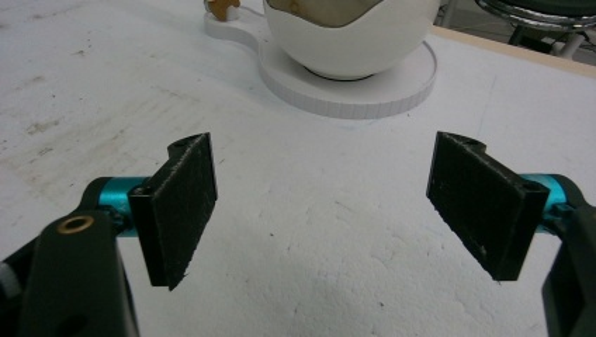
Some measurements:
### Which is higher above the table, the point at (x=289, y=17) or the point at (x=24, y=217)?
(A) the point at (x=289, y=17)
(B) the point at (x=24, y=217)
A

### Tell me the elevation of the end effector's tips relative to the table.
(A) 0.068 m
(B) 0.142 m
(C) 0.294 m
A

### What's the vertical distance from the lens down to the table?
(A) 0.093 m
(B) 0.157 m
B

